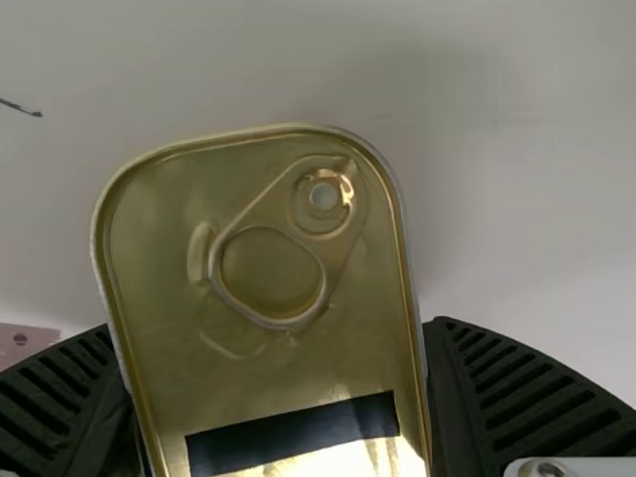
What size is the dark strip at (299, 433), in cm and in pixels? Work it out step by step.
True size ≈ 4.1 cm
Endpoints: (188, 458), (395, 412)
Size in the image = √((395 - 188)² + (458 - 412)²) = 212 px
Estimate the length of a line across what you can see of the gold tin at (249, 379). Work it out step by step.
True size ≈ 5.5 cm
Endpoints: (134, 398), (423, 351)
Size in the image = √((423 - 134)² + (398 - 351)²) = 293 px
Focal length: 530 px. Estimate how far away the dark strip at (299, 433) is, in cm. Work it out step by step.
Distance = focal length · true size / size in the image = 530 · 4.1 / 212 = 10.2 cm
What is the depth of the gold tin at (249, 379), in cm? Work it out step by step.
Distance = focal length · true size / size in the image = 530 · 5.5 / 293 = 9.9 cm
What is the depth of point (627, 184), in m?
0.150
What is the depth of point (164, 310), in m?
0.096
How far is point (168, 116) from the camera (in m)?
0.128
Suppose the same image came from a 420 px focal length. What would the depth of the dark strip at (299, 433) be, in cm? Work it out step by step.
Distance = focal length · true size / size in the image = 420 · 4.1 / 212 = 8.1 cm
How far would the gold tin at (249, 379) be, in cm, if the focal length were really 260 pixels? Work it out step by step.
Distance = focal length · true size / size in the image = 260 · 5.5 / 293 = 4.9 cm
